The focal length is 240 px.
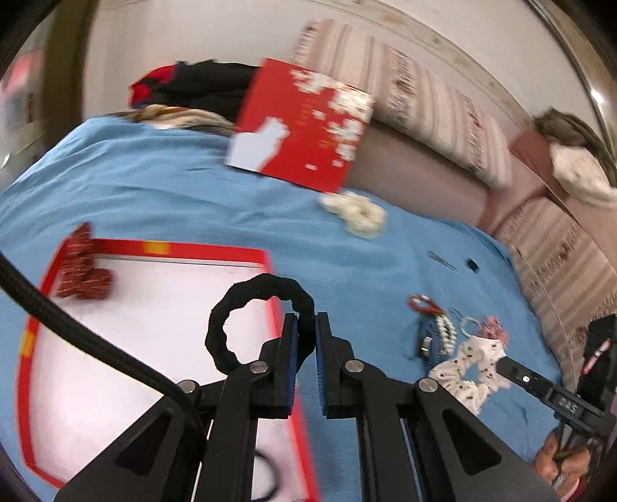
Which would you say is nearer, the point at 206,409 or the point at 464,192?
the point at 206,409

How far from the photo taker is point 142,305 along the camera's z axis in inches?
7.46

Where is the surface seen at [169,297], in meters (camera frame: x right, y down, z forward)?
(-0.138, 0.039, 0.207)

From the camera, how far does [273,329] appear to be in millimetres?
215

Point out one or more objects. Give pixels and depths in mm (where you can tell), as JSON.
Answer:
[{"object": "open box", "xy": [161, 247], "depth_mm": 220}, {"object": "dark red hair tie", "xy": [83, 270]}, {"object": "blue blanket", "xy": [161, 192], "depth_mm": 304}, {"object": "black hair tie", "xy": [253, 304]}]

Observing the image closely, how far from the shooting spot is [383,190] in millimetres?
574

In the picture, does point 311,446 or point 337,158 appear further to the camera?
point 337,158

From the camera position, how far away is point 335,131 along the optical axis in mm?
407

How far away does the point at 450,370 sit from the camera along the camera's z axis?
0.197 m

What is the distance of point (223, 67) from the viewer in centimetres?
48.3

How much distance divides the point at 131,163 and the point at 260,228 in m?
0.294

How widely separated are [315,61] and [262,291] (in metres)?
0.510

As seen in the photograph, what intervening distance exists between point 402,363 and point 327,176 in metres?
0.357

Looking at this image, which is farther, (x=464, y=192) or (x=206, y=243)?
(x=464, y=192)

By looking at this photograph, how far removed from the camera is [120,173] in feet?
0.988

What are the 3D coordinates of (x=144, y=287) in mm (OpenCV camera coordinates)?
(-168, 30, 202)

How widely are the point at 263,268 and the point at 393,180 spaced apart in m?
0.455

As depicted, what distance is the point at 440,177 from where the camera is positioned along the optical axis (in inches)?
22.03
